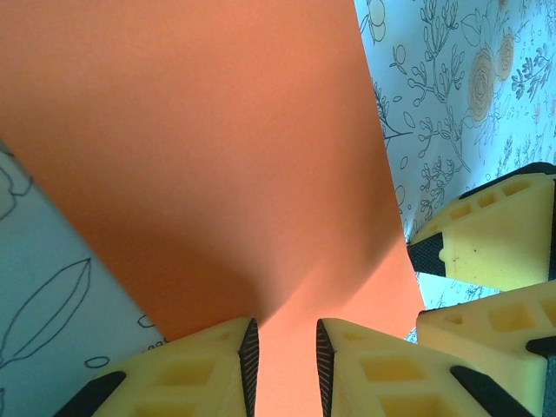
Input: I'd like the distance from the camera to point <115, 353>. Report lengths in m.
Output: It's about 0.071m away.
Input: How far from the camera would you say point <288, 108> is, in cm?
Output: Roughly 9.1cm from the viewpoint.
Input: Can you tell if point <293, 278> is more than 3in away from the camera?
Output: Yes.
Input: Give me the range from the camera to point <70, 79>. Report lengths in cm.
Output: 5.8cm or so.
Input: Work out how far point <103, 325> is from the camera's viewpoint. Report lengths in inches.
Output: Its depth is about 2.7in.
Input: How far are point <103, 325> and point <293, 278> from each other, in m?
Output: I'd say 0.053m.
